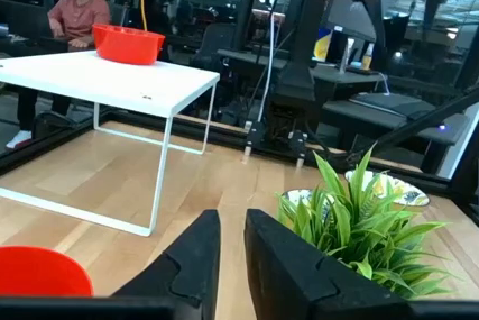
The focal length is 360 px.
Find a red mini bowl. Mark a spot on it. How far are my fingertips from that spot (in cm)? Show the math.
Where the fingertips would meet: at (230, 226), depth ≈ 11.0 cm
Red mini bowl: at (129, 46), depth ≈ 60.4 cm
Forward = object depth − fingertip depth = 60.4 − 11.0 = 49.4 cm
Right of the fingertips ≈ -12.1 cm
Down from the fingertips ≈ -21.3 cm
Total distance = √(forward² + right² + down²) = √(49.4² + (-12.1)² + (-21.3)²) = 55.1 cm
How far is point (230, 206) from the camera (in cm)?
52.9
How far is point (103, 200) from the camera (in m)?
0.482
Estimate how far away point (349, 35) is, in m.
1.252
